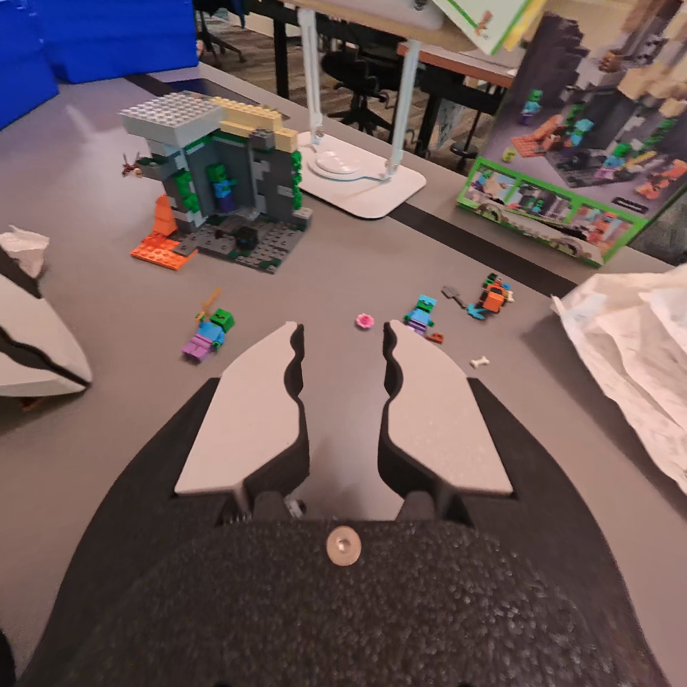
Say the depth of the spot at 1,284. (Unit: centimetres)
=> 15.3 cm
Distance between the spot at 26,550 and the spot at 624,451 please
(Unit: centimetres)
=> 36.5 cm
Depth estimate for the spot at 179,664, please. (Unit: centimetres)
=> 3.8 cm
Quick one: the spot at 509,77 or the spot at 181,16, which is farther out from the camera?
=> The spot at 509,77
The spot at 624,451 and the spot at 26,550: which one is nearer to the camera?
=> The spot at 26,550
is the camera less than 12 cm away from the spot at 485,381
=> No
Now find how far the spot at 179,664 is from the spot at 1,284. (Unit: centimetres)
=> 21.0 cm
